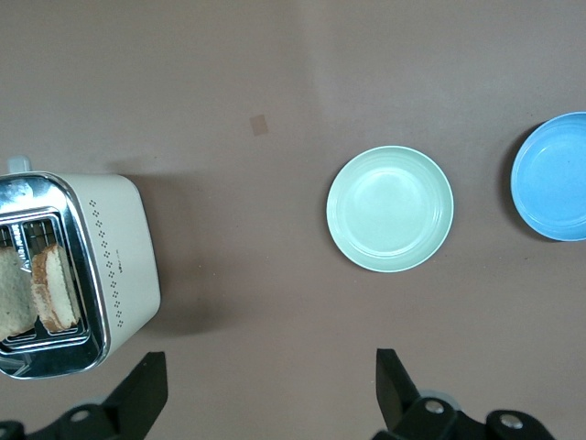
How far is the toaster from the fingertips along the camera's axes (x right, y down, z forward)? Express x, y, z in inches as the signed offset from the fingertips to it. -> [-9.5, -2.9, 10.5]
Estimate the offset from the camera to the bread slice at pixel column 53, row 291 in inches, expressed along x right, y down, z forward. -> [-11.0, 3.0, 15.9]
